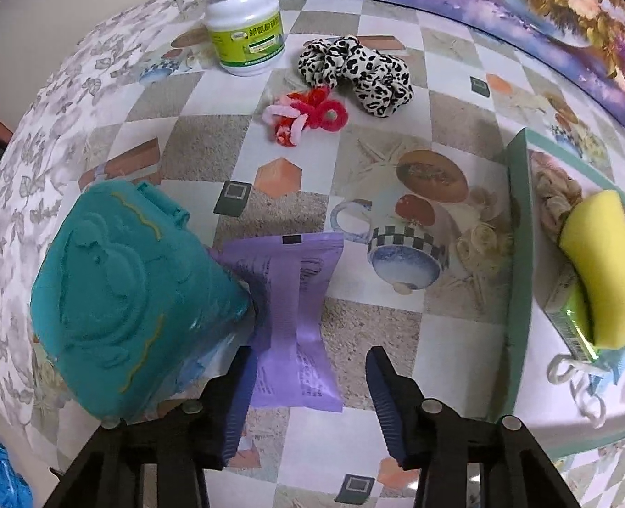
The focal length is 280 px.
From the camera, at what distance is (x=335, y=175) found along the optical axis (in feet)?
0.58

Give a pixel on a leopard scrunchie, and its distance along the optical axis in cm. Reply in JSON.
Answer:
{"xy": [356, 69], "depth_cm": 16.7}

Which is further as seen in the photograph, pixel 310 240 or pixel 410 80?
pixel 410 80

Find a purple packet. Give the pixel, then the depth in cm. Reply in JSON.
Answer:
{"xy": [296, 296], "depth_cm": 12.1}

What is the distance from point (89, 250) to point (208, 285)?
0.160ft

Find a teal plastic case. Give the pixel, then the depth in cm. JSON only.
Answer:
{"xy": [126, 296], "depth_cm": 7.3}

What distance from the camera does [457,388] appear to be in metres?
0.14

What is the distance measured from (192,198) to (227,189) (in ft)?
0.09

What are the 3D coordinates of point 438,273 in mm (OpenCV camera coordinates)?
(77, 11, 161)

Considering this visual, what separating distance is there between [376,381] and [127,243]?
10.5 centimetres

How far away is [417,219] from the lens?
0.554ft

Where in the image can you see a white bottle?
(243,21)

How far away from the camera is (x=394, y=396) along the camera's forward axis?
0.08 m

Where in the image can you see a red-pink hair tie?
(305,115)

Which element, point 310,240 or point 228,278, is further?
point 310,240

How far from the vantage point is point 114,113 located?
0.21 meters

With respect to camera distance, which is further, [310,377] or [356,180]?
[356,180]

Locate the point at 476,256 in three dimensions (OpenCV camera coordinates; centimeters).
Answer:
(10.7, -0.1, 16.2)

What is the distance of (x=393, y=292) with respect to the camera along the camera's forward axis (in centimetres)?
15.9

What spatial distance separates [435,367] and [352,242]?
9.1 cm

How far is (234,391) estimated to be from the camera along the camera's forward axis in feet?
0.28

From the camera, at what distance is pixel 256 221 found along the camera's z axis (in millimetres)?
172
